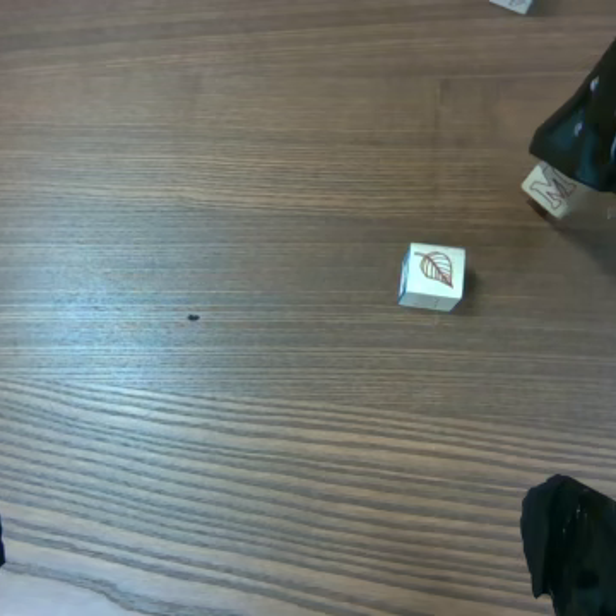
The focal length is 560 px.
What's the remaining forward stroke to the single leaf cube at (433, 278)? 8.3 in.
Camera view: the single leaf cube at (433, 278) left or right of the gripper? Right.
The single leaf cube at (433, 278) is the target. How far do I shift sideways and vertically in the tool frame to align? Right 3.5 in, then down 1.8 in.
